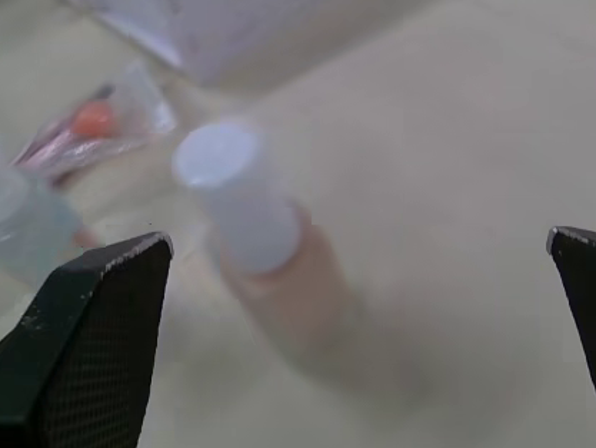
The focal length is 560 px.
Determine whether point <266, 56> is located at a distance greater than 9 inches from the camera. Yep.
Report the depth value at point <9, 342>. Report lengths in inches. 2.5
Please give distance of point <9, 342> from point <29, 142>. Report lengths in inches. 12.6
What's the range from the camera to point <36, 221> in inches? 7.5
